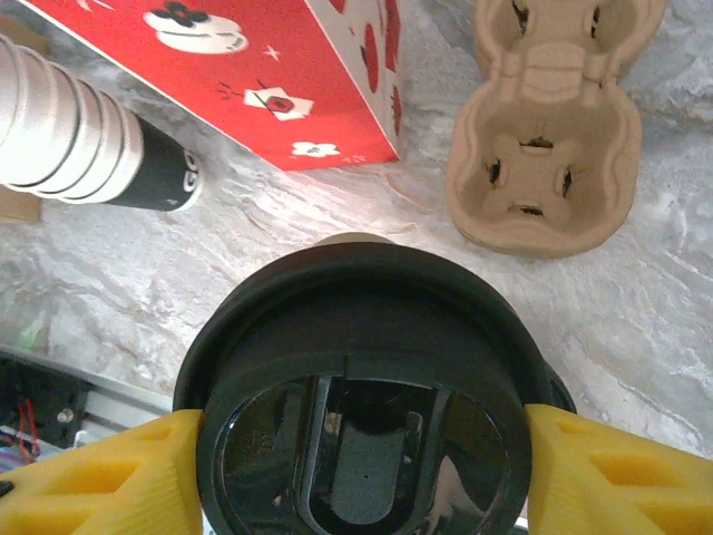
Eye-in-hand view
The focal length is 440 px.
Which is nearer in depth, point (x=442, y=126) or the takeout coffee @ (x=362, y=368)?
The takeout coffee @ (x=362, y=368).
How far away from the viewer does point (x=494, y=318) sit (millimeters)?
About 91 mm.
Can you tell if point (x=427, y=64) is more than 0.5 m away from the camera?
No.
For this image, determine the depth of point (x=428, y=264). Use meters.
About 0.088 m.
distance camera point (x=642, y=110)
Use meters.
About 0.317 m.
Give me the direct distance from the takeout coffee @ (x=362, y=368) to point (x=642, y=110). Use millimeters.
About 347 mm.
